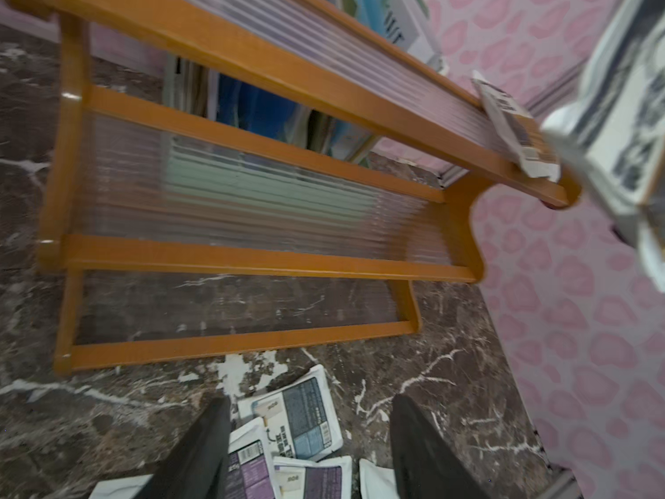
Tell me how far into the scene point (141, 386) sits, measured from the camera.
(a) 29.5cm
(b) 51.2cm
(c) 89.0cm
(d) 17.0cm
a
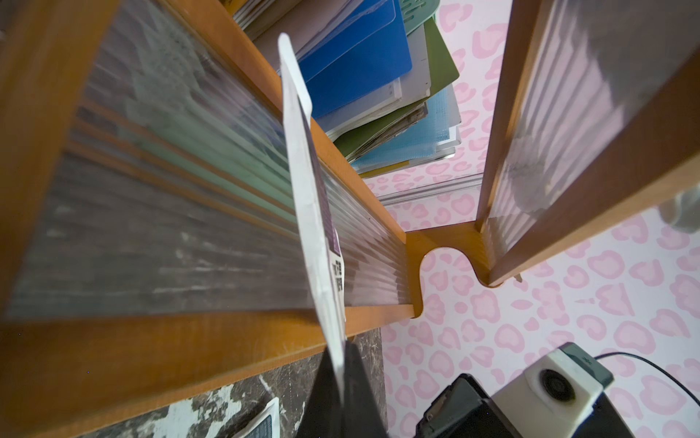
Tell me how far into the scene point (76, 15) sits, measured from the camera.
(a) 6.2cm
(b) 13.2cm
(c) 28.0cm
a
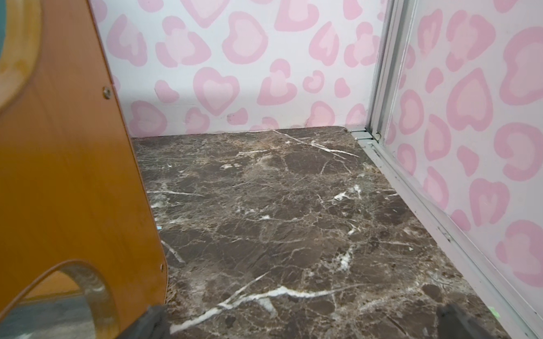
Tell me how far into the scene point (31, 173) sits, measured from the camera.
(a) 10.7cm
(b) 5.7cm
a
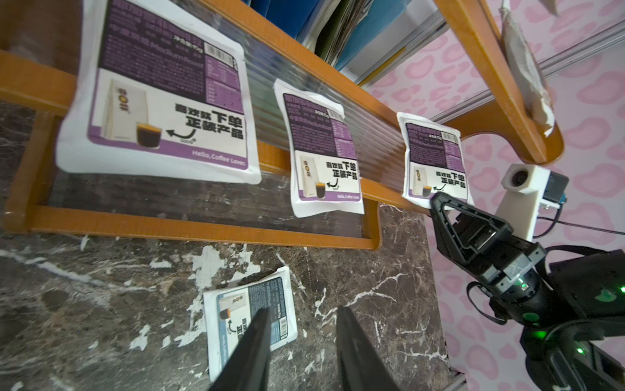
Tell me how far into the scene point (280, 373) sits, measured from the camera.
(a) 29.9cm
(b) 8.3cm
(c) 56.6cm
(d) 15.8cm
a
